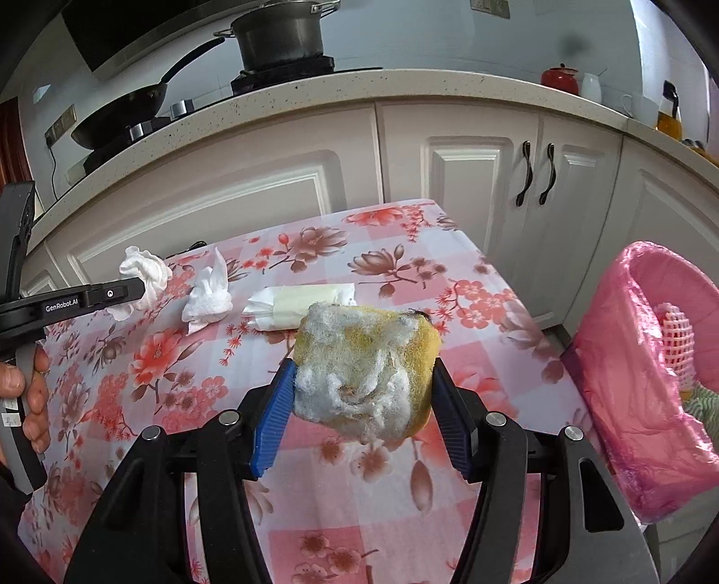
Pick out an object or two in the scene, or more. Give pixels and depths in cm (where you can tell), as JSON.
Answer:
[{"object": "floral tablecloth", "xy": [386, 266], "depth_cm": 28.9}, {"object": "white wrapped packet", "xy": [300, 305]}, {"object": "pink bag", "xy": [651, 359]}]

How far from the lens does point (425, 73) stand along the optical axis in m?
0.27

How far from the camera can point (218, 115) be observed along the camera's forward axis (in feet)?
0.86

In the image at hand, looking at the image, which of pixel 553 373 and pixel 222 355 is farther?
pixel 222 355

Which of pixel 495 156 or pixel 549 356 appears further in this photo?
pixel 495 156

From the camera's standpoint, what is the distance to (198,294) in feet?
0.77

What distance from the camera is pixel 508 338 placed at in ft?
0.67

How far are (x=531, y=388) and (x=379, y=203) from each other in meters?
0.35

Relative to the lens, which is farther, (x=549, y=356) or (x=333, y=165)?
(x=333, y=165)

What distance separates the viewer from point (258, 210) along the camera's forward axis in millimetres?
396

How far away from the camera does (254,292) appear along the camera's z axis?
0.28 meters

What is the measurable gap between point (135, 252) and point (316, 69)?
0.47 metres

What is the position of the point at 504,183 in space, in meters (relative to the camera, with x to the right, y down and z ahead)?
(0.258, -0.204, 0.422)

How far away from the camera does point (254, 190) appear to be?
1.224 ft

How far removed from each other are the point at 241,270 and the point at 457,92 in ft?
1.22

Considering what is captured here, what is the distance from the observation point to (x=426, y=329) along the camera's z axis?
11.0cm

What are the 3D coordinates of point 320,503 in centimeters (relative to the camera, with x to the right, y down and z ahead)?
(-2.5, 12.4, 13.2)

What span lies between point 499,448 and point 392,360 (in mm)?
54
